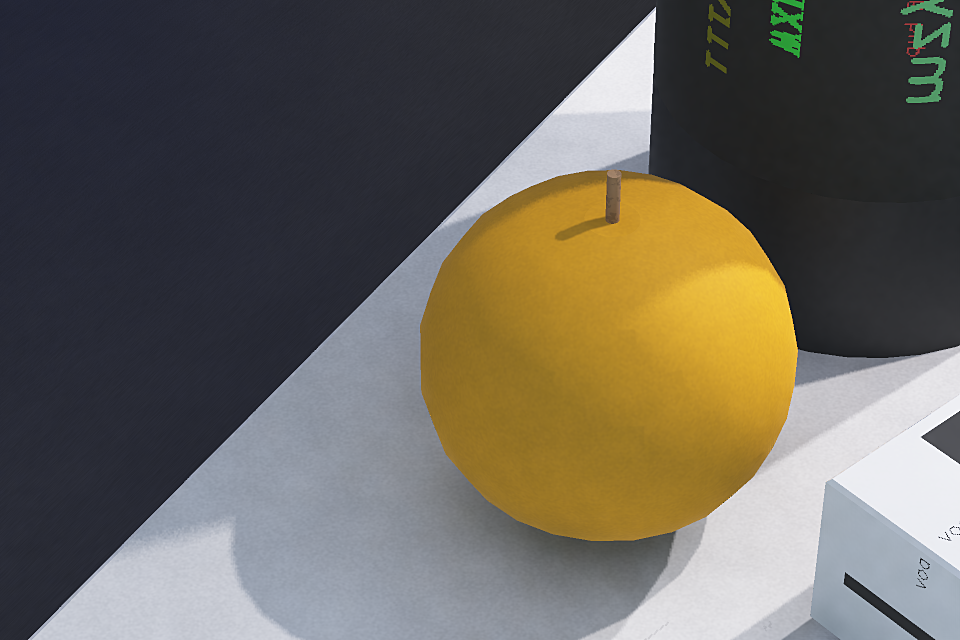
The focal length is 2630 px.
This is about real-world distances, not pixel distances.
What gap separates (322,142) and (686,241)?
118.3 centimetres

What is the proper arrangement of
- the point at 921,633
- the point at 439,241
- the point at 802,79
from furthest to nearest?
the point at 439,241
the point at 802,79
the point at 921,633

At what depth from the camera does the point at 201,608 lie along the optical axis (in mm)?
480

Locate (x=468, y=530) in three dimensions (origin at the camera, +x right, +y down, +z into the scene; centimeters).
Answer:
(-0.2, 4.0, 49.5)

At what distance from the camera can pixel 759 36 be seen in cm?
49.2

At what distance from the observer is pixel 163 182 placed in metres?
1.603

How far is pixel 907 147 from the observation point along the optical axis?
497mm

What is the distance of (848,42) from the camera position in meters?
0.483

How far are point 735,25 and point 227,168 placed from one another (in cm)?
113.8

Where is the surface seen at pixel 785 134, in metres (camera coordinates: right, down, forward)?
(0.058, -0.035, 0.502)

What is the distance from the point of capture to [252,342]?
1.490 meters

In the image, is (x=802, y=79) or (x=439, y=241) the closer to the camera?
(x=802, y=79)

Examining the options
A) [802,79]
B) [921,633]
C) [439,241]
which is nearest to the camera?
[921,633]

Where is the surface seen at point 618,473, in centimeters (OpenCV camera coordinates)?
(2.4, 2.7, 45.6)

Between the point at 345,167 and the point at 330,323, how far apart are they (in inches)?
5.78

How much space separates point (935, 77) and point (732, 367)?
0.073 meters

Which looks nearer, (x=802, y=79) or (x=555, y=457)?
(x=555, y=457)

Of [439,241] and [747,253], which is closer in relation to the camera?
[747,253]

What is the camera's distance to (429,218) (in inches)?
62.03

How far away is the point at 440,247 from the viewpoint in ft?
1.835

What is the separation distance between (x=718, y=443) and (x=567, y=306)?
0.119 ft

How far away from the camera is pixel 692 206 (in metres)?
0.471

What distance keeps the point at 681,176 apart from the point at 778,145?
3.2 cm
